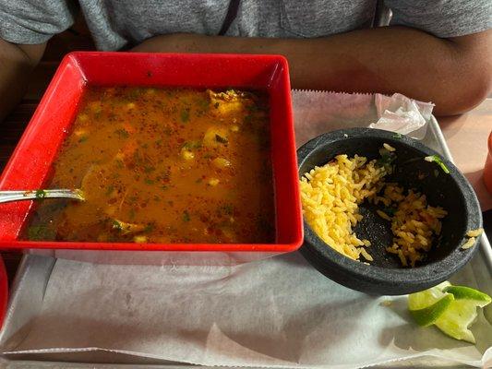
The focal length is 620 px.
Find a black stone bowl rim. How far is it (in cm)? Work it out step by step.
Pixel: (375, 272)
Edge pixels: (316, 137), (432, 285)
Span in the image = sqrt((432 - 316)**2 + (285 - 137)**2) = 188 px
Actual span ~ 13.2 cm
Depth = focal length * actual span / span in the image = 620 * 13.2 / 188 = 43.5 cm
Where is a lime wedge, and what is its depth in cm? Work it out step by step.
Pixel: (462, 312)
Edge pixels: (450, 336), (473, 289)
Span in the image = sqrt((473 - 450)**2 + (336 - 289)**2) = 52 px
Actual span ~ 3.7 cm
Depth = focal length * actual span / span in the image = 620 * 3.7 / 52 = 44.1 cm
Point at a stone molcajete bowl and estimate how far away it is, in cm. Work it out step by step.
Pixel: (380, 228)
Edge pixels: (332, 132), (441, 279)
Span in the image = sqrt((441 - 332)**2 + (279 - 132)**2) = 183 px
Actual span ~ 14.2 cm
Depth = focal length * actual span / span in the image = 620 * 14.2 / 183 = 48.1 cm
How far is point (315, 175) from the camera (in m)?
0.504
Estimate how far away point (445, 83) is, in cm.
58.8
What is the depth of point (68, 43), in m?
0.731
